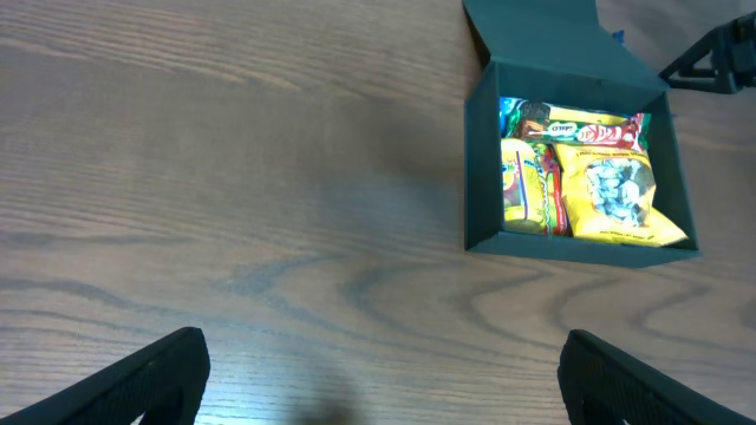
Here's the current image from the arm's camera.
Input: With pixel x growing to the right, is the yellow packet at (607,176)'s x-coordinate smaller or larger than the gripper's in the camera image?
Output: larger
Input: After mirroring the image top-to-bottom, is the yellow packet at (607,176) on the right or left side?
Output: right
